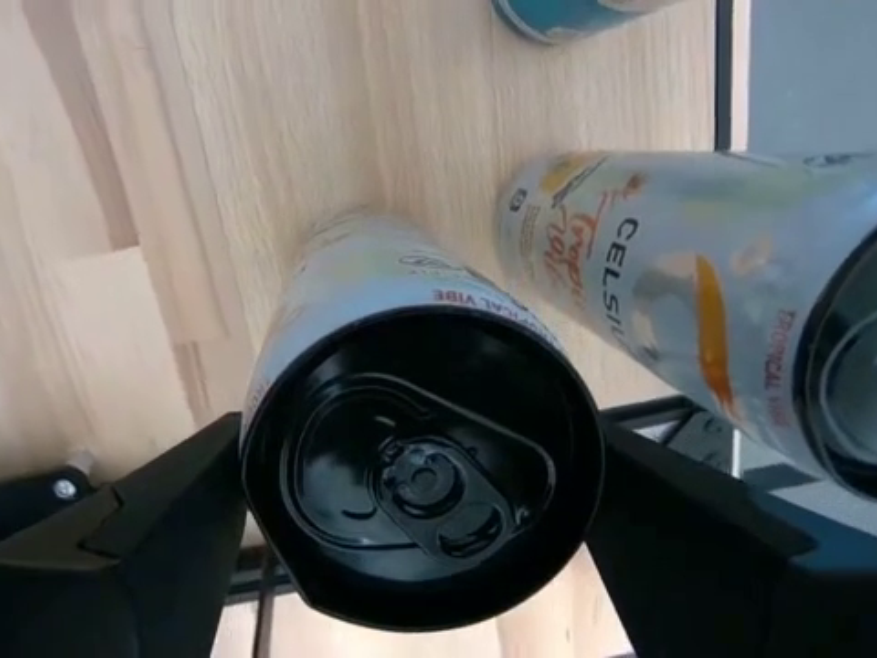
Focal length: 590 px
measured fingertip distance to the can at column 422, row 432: 1.9 cm.
